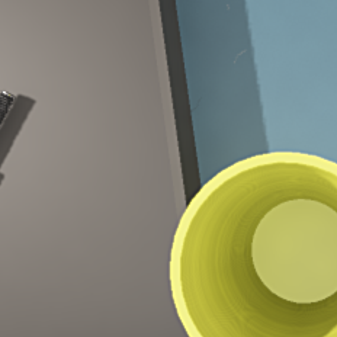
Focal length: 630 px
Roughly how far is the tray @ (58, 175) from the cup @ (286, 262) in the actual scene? Around 11.5 cm.
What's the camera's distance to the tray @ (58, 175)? 30.7 cm from the camera.
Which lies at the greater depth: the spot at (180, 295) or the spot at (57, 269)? The spot at (57, 269) is further away.
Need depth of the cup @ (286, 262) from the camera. Roughly 27.5 cm from the viewpoint.
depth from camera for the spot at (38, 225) Maybe 30.9 cm.
